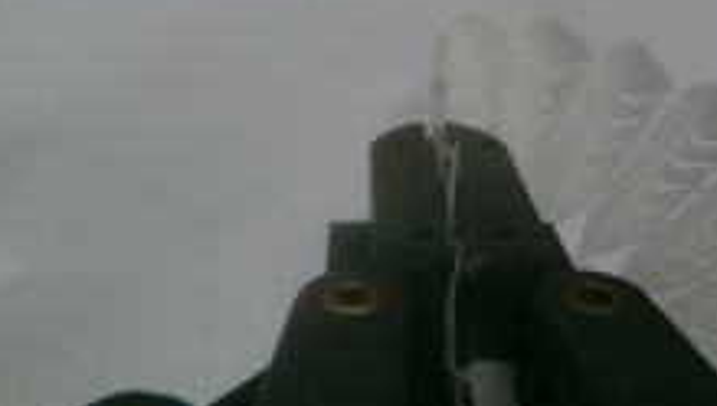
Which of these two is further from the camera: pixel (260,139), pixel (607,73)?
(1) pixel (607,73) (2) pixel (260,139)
2
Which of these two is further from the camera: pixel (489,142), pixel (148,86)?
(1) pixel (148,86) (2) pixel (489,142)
1
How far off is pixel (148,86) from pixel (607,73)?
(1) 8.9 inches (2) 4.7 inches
1
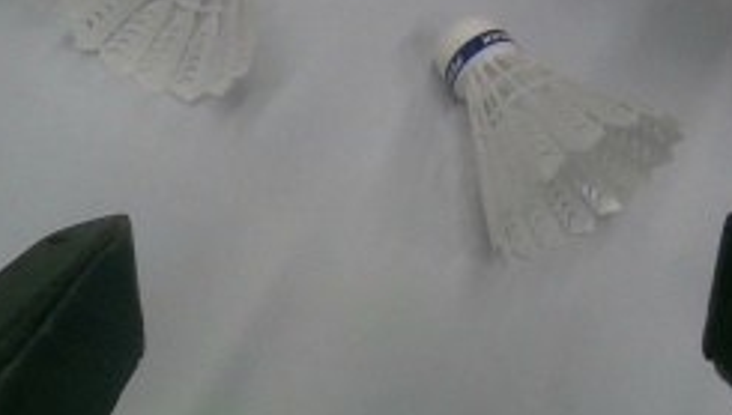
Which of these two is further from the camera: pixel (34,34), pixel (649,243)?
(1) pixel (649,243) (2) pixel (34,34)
1
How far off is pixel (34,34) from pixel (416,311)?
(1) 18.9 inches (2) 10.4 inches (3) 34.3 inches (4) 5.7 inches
4
